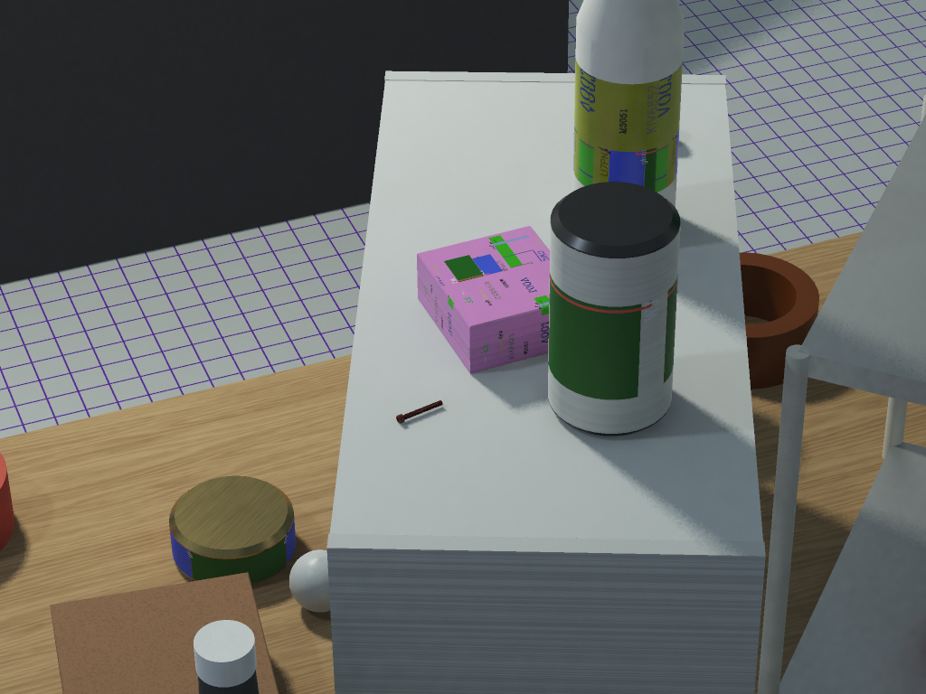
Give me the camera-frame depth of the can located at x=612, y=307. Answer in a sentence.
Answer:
I'd estimate 1.28m.
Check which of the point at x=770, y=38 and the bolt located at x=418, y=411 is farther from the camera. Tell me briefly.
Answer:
The point at x=770, y=38.
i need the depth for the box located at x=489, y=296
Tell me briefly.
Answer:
Close to 1.39m.
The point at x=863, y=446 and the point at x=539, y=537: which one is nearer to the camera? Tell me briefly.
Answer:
The point at x=539, y=537, by the look of it.
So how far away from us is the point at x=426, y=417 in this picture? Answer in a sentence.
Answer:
The point at x=426, y=417 sits about 1.35m away.
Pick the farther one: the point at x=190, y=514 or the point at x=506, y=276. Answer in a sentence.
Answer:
The point at x=190, y=514 is further.
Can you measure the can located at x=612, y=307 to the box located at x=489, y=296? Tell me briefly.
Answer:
approx 0.12m
